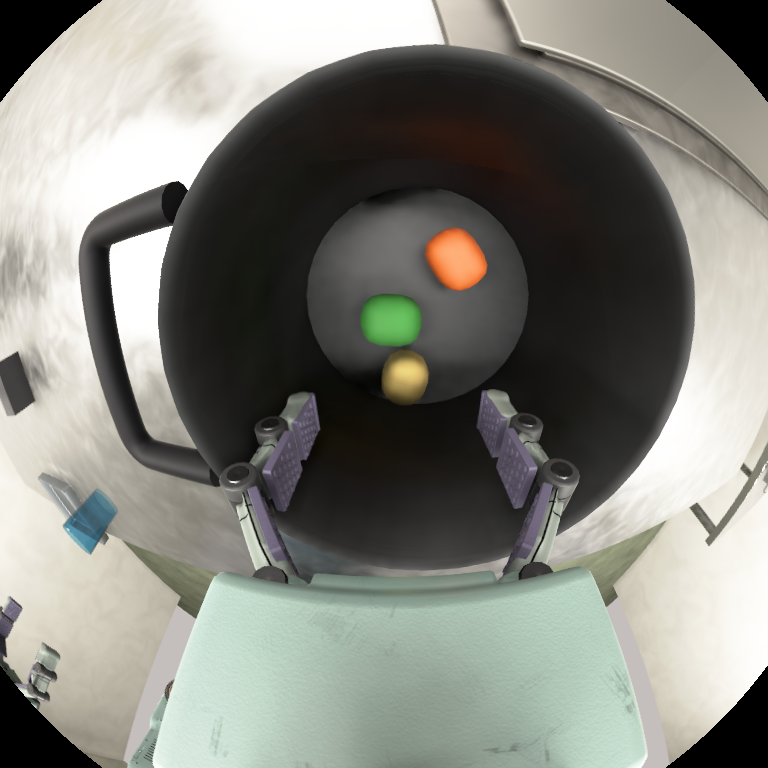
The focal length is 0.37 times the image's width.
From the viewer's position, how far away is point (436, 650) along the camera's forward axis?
3.0cm

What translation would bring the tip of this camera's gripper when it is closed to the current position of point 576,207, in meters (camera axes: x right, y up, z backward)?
(0.082, 0.100, 0.044)

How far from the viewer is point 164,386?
0.25 meters

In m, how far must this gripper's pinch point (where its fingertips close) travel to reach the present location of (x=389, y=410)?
0.10

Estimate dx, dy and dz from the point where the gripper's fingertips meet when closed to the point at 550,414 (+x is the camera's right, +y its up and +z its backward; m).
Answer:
(0.096, -0.001, -0.019)

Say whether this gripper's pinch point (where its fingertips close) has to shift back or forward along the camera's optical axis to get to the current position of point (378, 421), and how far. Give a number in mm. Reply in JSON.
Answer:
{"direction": "forward", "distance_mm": 79}

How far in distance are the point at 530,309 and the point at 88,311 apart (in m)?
0.28

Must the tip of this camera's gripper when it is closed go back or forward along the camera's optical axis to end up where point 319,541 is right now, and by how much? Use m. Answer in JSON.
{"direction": "back", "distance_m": 0.028}

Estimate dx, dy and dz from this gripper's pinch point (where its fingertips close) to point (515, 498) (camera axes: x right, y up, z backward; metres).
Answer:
(0.043, -0.026, 0.043)

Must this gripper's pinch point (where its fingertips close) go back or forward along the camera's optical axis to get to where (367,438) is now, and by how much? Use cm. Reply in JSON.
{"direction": "forward", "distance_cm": 5.7}

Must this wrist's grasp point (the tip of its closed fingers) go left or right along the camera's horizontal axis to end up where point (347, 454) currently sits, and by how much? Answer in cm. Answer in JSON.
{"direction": "left", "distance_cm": 3.0}

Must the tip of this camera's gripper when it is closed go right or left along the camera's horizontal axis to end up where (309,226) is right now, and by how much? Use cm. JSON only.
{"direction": "left", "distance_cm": 5.3}

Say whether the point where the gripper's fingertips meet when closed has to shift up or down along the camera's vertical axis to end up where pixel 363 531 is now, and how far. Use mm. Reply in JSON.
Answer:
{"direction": "down", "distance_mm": 54}

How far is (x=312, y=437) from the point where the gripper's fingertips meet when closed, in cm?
4.4

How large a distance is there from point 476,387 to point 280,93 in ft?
0.78

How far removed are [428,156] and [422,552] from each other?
0.665 feet

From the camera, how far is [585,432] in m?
0.12

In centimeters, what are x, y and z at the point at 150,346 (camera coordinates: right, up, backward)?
(-24.9, 4.0, -23.4)

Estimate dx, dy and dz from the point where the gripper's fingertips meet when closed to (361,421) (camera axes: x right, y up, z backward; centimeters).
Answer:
(-2.4, -1.0, -7.0)

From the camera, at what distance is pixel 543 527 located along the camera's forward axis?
6.5cm
